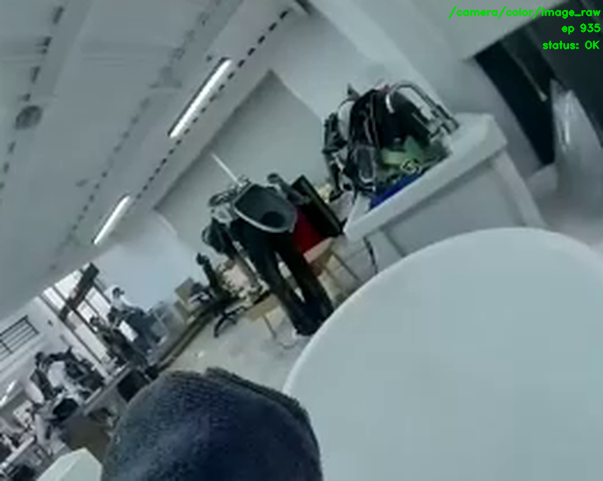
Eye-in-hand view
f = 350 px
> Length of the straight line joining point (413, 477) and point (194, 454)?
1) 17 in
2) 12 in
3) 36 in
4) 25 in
3
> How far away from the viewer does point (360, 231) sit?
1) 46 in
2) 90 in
1
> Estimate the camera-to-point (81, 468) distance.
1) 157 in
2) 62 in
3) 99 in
2
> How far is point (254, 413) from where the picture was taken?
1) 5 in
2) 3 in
2
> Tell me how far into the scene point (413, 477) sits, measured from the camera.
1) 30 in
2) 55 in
1
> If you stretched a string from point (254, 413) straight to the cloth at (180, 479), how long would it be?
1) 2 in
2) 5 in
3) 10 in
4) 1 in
4
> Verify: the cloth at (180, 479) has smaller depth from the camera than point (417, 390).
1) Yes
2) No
1
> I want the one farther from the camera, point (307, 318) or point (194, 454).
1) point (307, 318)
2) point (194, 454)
1
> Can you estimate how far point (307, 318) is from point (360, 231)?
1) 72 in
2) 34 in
1
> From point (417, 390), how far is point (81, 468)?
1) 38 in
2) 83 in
2
